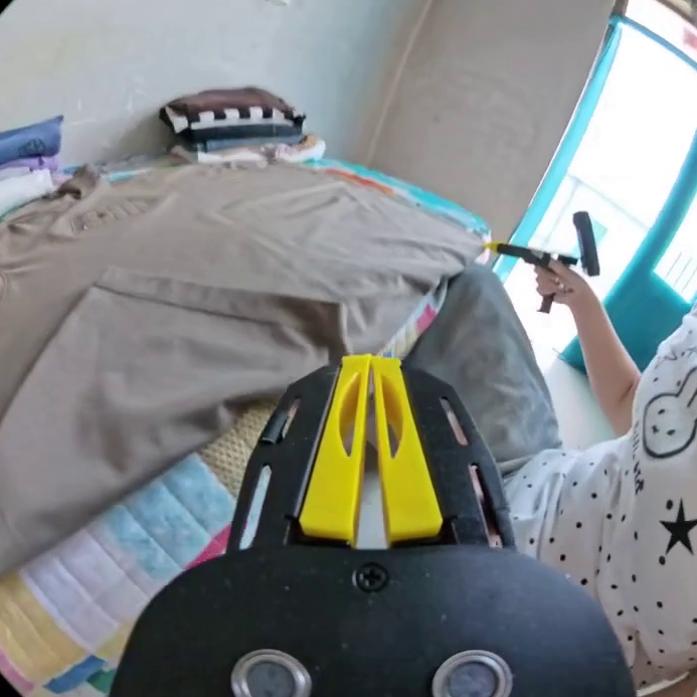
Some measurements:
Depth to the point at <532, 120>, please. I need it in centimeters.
It's about 103.2 centimeters away.

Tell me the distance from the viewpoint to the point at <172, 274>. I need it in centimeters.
It's roughly 24.3 centimeters from the lens.

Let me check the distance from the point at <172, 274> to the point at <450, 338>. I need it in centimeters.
The distance is about 40.4 centimeters.

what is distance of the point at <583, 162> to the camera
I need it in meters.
The camera is 1.088 meters from the point at <583, 162>.

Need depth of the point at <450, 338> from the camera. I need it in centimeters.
Depth: 45.2 centimeters.

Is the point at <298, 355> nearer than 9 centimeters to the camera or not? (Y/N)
N

